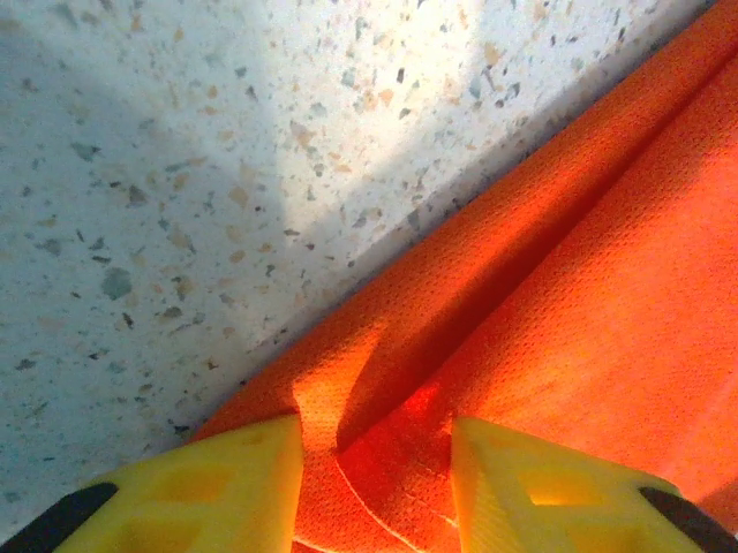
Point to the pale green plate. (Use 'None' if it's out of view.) None
orange cloth visible? Yes or no? Yes.
